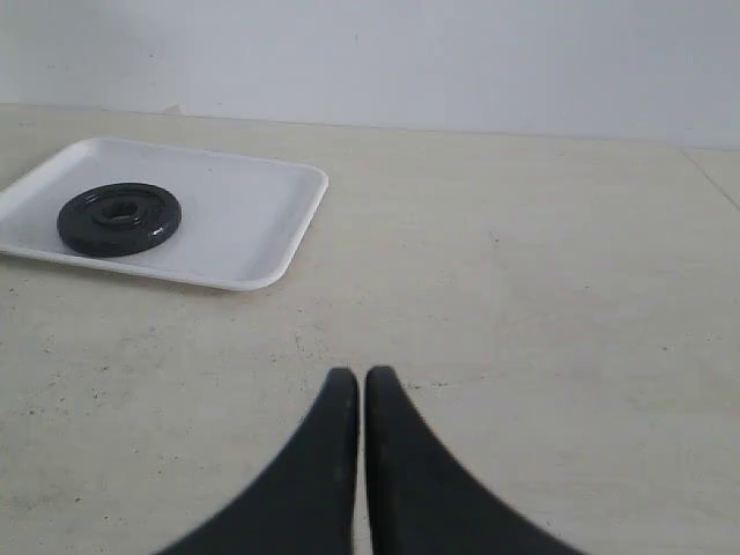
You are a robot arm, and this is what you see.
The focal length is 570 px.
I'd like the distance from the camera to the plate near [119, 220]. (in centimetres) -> 44.2 centimetres
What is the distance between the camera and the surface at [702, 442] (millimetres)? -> 327 millimetres
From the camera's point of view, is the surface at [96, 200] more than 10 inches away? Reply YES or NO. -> YES
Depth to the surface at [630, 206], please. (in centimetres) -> 55.1 centimetres
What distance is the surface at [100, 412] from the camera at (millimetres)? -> 321 millimetres
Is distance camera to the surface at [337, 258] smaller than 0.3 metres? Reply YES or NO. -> NO
